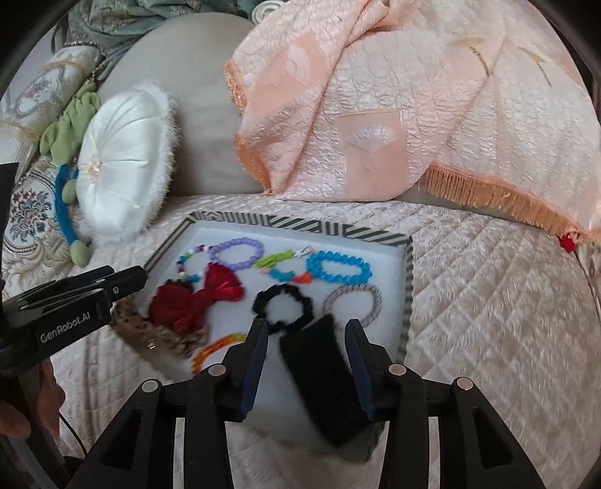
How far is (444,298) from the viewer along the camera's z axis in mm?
221

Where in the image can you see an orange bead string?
[213,347]

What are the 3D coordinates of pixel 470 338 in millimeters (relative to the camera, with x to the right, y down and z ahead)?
(172, 73, 184)

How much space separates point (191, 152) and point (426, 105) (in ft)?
1.530

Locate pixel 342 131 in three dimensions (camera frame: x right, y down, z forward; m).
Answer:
(0.059, -0.204, 0.303)

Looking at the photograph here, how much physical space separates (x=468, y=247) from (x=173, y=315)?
1.247 feet

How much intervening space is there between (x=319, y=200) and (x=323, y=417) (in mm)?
319

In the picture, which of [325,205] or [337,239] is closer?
[337,239]

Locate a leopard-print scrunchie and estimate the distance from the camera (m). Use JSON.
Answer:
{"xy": [162, 334], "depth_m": 0.216}

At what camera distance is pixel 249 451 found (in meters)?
0.148

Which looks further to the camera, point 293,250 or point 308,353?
point 293,250

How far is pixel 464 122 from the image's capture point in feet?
0.691

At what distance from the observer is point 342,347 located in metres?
0.173

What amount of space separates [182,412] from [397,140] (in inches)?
13.73

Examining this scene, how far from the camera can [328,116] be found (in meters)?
0.298

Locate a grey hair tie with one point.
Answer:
(353,305)

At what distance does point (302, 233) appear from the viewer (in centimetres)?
29.7

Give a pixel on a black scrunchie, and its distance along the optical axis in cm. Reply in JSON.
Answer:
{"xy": [282, 308], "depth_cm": 24.1}

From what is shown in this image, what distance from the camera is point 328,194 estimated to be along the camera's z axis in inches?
14.18

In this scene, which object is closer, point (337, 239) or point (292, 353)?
point (292, 353)

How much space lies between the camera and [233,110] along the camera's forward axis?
35.1 centimetres
